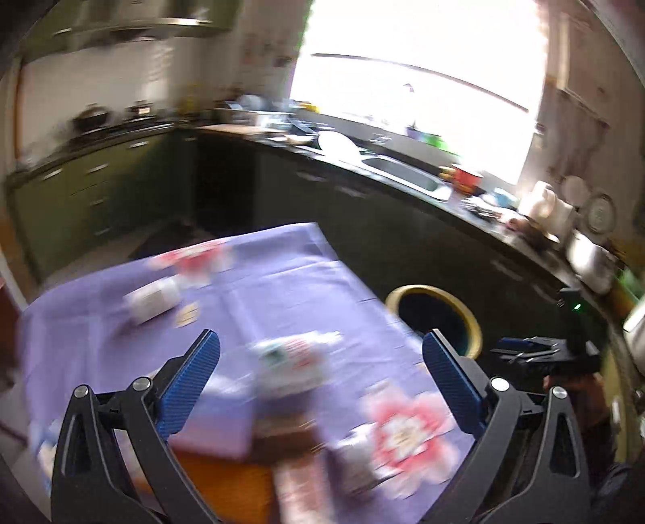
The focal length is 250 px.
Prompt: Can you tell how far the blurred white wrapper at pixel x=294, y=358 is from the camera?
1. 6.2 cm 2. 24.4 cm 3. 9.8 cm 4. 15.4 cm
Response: 2

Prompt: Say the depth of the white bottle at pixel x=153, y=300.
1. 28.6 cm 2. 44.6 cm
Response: 1

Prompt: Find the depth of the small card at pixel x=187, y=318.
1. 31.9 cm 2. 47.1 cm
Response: 1

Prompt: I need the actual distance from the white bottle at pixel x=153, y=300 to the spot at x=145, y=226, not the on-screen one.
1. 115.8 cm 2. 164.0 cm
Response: 2

